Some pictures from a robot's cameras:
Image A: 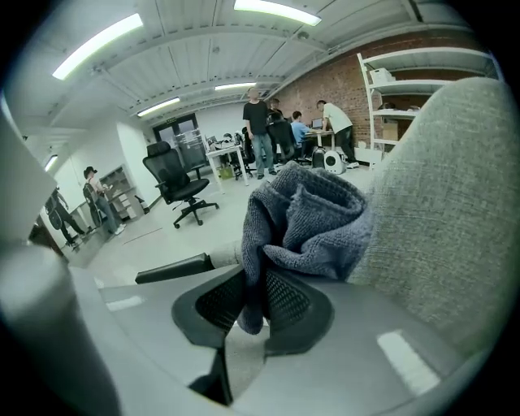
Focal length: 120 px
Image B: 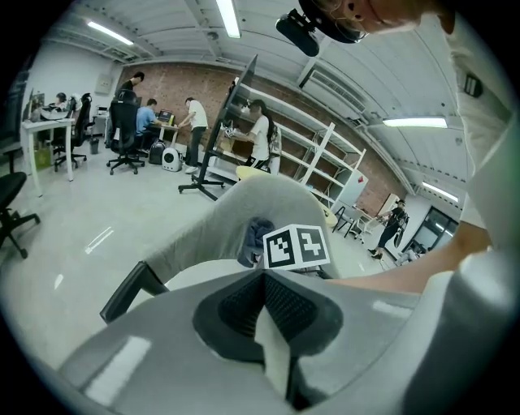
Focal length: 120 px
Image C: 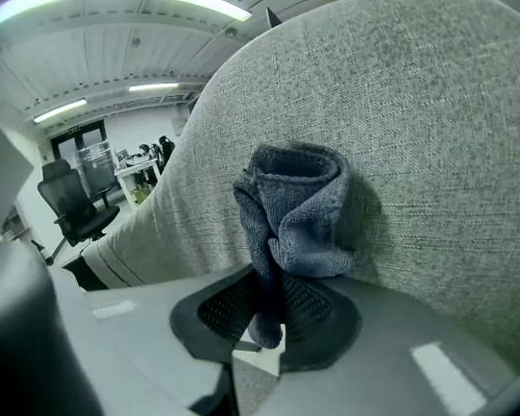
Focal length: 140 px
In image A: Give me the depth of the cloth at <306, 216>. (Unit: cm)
About 8.1 cm.
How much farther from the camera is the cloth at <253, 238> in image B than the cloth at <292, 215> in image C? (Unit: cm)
23.4 cm.
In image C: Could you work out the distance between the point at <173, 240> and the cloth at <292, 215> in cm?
About 14.1 cm.
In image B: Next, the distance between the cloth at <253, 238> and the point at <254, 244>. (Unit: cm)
About 1.7 cm.
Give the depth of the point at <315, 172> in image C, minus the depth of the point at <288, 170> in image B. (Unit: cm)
-280.9 cm.
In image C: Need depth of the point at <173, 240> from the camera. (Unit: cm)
About 15.4 cm.
